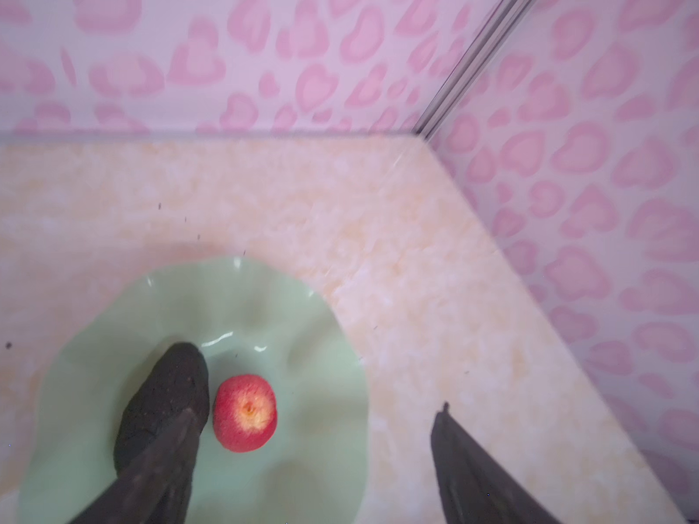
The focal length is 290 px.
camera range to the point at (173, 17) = 28.8 cm
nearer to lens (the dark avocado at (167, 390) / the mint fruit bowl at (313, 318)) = the dark avocado
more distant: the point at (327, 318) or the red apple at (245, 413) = the point at (327, 318)
